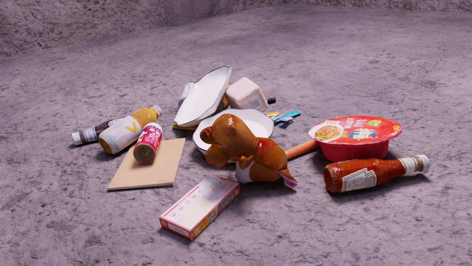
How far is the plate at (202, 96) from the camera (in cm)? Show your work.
Endpoints: (222, 66), (188, 126)
Real size ≈ 20.7 cm
Apparent size = sqrt((222 - 188)^2 + (126 - 66)^2) = 69 px
Focal length ≈ 340 px
Depth = focal length * real size / apparent size = 340 * 20.7 / 69 = 102.0 cm
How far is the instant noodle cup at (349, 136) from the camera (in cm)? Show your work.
Endpoints: (308, 135), (402, 127)
Real size ≈ 21.0 cm
Apparent size = sqrt((402 - 308)^2 + (135 - 127)^2) = 94 px
Depth = focal length * real size / apparent size = 340 * 21.0 / 94 = 76.0 cm
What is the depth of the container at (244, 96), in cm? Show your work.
Endpoints: (224, 95), (263, 95)
Real size ≈ 11.6 cm
Apparent size = 263 - 224 = 39 px
Depth = focal length * real size / apparent size = 340 * 11.6 / 39 = 101.1 cm
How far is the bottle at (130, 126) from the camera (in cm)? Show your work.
Endpoints: (102, 148), (160, 108)
Real size ≈ 19.4 cm
Apparent size = sqrt((160 - 102)^2 + (148 - 108)^2) = 70 px
Depth = focal length * real size / apparent size = 340 * 19.4 / 70 = 94.2 cm
